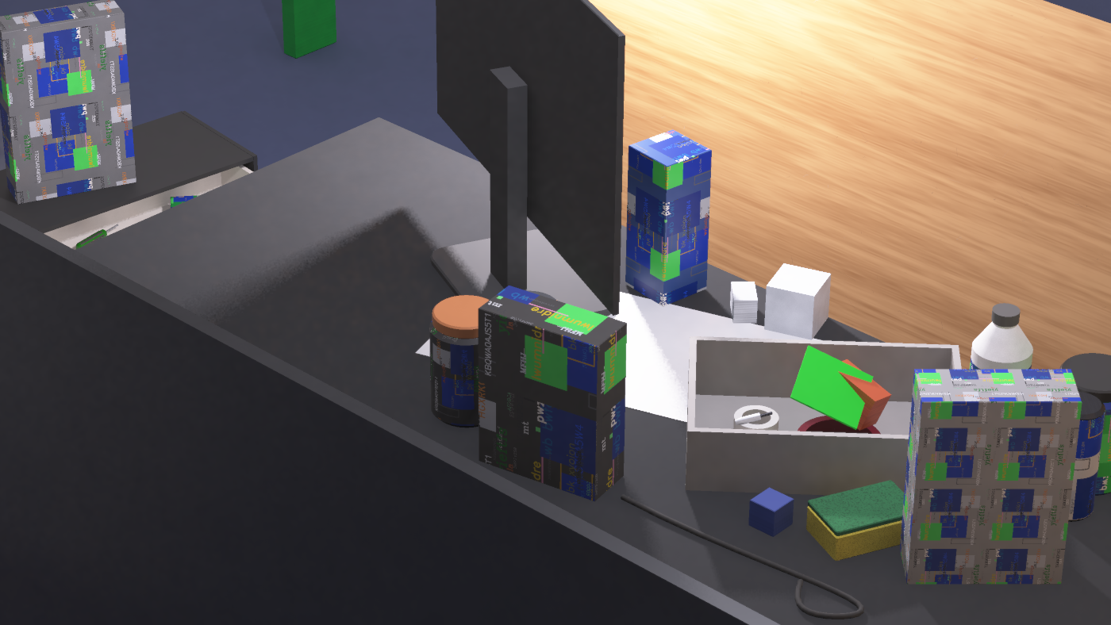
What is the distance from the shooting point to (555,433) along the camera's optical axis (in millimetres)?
3090

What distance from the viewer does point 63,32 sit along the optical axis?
454.0 centimetres

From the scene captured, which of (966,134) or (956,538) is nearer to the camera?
(956,538)

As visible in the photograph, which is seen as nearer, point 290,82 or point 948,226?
point 948,226

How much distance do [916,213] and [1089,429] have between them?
80.5 centimetres

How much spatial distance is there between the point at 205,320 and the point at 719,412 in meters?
0.582

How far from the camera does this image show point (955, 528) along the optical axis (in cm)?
294.0

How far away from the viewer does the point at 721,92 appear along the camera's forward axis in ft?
12.937

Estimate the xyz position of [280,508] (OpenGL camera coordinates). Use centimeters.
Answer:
(-29.9, -21.4, -316.0)

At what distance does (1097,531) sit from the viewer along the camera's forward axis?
306.2cm

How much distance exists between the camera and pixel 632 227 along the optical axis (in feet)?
11.357

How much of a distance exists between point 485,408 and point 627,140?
3.458ft

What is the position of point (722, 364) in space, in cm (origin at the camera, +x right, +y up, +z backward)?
(18.8, -5.8, -326.4)

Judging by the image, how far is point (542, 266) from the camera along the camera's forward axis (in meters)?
3.529

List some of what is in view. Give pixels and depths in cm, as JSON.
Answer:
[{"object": "box", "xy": [989, 475], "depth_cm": 290.9}]

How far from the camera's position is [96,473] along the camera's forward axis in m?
3.405

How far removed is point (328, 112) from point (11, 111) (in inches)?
55.83

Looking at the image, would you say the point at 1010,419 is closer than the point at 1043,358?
Yes
